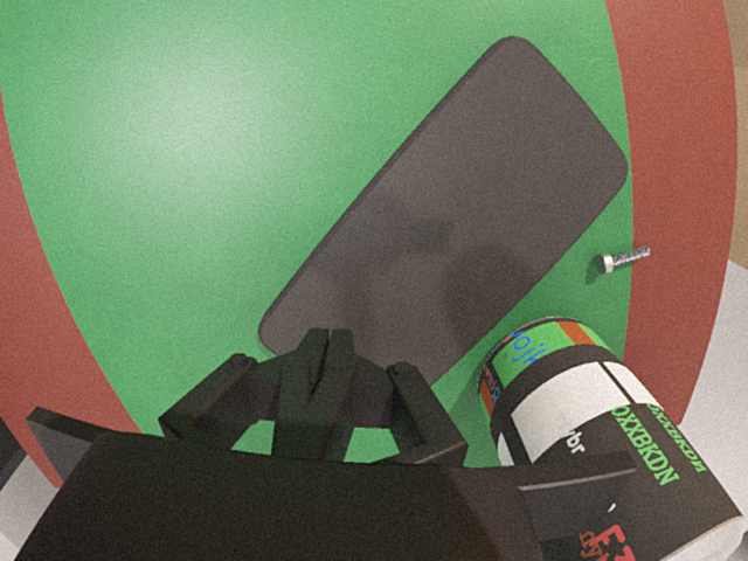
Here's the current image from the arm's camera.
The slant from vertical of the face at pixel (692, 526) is 0 degrees.
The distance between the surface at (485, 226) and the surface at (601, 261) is 2 inches.
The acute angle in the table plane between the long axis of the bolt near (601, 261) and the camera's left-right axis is 14 degrees.
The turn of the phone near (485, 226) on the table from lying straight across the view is 50 degrees.
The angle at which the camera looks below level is 67 degrees.
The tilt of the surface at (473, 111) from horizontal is 0 degrees.
